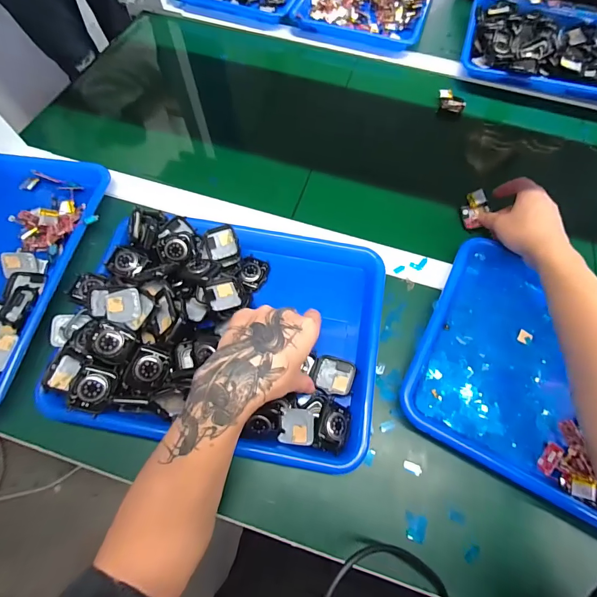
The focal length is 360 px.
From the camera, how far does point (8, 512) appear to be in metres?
1.000

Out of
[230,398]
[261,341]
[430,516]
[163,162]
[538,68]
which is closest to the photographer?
[230,398]

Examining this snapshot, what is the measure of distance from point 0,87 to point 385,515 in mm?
1297

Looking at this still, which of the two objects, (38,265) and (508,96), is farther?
(508,96)

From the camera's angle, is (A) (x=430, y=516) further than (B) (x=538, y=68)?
No

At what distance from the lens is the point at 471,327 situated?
0.412m

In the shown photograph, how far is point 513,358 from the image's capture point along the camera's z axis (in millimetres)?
399

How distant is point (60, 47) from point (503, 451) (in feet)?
4.275

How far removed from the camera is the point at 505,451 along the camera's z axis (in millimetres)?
364

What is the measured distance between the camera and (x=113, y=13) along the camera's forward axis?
0.869 m

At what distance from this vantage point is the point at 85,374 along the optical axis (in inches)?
14.14

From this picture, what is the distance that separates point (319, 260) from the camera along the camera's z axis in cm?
45.2

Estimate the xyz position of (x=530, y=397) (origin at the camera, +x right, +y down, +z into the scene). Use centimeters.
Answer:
(25.2, 10.6, 38.0)

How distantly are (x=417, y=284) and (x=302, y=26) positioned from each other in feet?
1.812

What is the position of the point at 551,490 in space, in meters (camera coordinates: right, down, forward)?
(0.244, 0.182, 0.340)

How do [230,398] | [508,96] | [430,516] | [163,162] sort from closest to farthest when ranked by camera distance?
[230,398] < [430,516] < [508,96] < [163,162]

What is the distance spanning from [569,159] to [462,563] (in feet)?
3.179

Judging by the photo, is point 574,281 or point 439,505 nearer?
point 574,281

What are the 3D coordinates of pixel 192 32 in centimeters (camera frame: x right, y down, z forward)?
(-21.5, -54.8, 70.8)

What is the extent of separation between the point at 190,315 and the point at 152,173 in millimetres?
812

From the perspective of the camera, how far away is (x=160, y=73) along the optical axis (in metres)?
0.987

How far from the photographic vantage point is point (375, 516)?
349 mm

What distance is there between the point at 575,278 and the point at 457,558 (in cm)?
28.0
